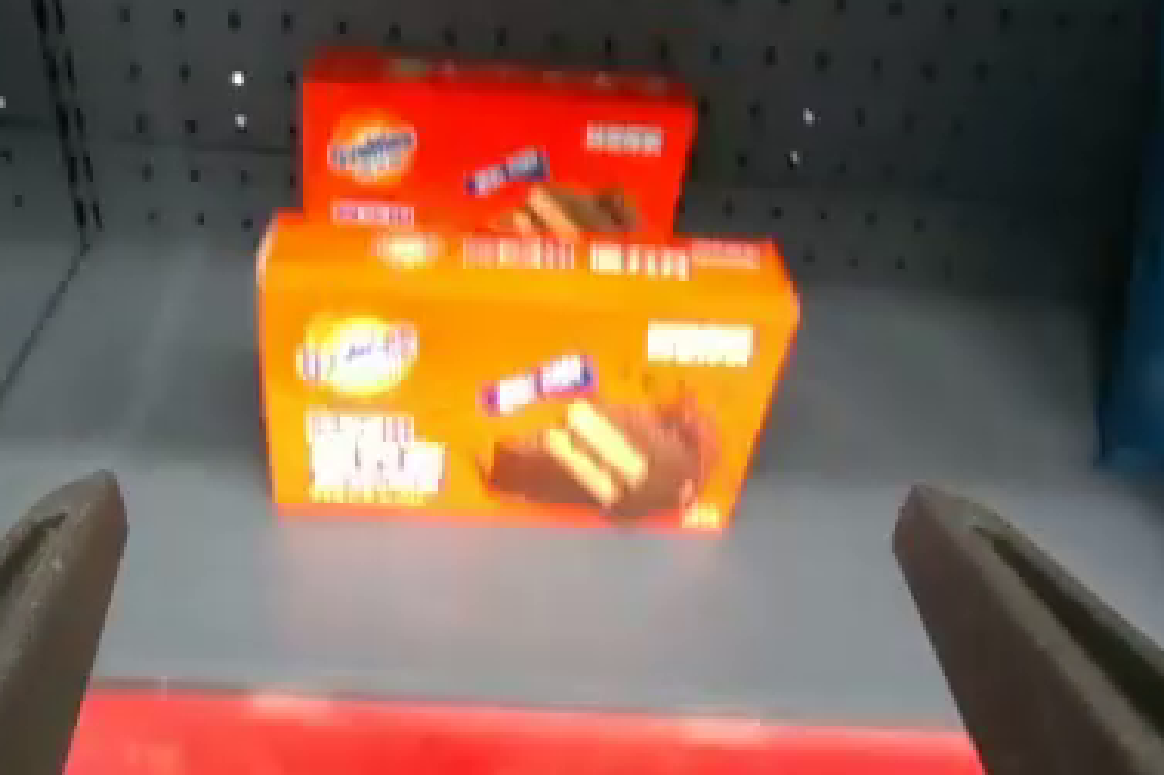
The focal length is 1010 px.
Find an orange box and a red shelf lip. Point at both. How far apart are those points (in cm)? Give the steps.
Orange box: at (517, 375), depth: about 35.0 cm
Red shelf lip: at (455, 770), depth: about 33.2 cm
Difference across the image: about 13.5 cm
Depth difference = 35.0 - 33.2 = 1.8 cm
Distance = sqrt(difference across the image^2 + depth difference^2) = sqrt(13.5^2 + 1.8^2) = 13.6 cm
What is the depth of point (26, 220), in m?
0.534
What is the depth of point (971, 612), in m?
0.106
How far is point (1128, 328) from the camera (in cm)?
44.9
